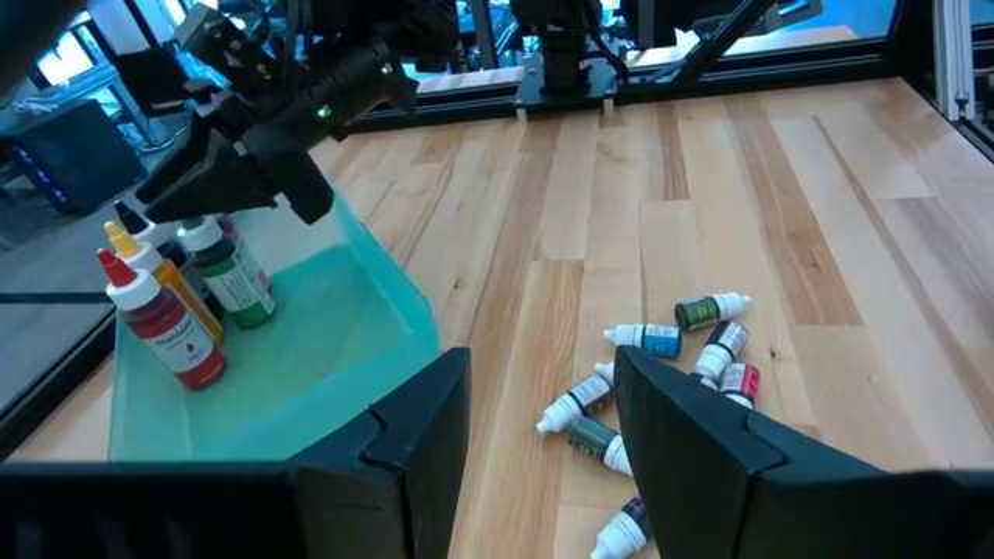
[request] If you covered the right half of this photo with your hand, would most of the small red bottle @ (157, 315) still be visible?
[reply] yes
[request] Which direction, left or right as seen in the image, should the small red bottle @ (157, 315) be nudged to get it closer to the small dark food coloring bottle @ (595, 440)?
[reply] right
